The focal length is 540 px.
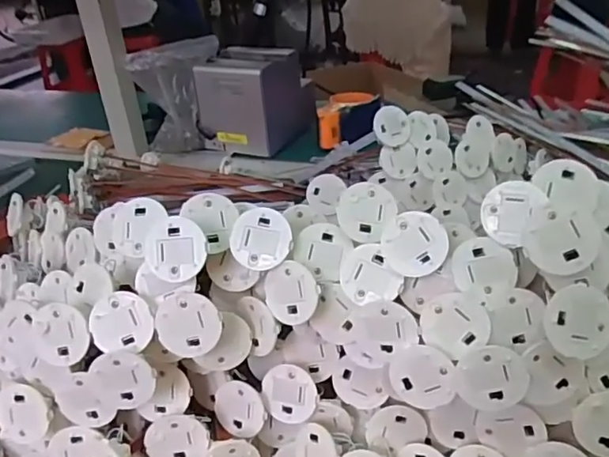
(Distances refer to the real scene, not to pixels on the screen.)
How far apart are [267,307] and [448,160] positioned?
0.903 ft

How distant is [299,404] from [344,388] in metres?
0.032

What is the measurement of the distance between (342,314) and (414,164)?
0.238m

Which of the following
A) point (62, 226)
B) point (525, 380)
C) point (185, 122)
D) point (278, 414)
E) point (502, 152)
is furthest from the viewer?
point (185, 122)

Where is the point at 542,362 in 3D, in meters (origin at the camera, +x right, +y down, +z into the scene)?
(0.129, 0.073, 0.292)

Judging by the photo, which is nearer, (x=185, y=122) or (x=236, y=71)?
(x=236, y=71)

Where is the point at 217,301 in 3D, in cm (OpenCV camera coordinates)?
(-5.8, 4.9, 35.8)

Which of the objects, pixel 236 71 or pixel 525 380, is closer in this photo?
pixel 525 380

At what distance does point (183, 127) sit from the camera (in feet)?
2.974

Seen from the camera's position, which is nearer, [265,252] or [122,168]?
[265,252]

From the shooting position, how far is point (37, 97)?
1305mm

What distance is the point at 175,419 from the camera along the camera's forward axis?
335 mm

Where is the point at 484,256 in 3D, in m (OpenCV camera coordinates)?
(0.108, 0.017, 0.322)

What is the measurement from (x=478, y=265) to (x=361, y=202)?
0.263ft

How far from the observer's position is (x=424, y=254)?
1.034 ft

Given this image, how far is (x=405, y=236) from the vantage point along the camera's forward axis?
0.320 m

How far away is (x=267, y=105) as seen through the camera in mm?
835

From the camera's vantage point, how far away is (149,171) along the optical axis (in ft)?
2.704

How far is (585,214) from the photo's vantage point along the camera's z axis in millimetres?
286

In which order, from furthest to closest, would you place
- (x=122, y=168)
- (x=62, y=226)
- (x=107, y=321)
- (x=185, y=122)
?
(x=185, y=122) → (x=122, y=168) → (x=62, y=226) → (x=107, y=321)

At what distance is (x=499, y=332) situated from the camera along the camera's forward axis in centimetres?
30.7

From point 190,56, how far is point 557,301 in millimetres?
747

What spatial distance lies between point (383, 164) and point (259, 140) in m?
0.371
